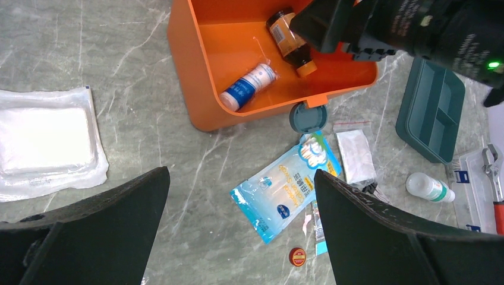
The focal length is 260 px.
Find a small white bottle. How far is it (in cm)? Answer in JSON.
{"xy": [427, 188], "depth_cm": 46.7}
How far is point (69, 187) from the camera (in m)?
0.269
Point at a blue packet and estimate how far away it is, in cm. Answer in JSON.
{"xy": [271, 197], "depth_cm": 36.3}
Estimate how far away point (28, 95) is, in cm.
26.2
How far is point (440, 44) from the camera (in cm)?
18.8
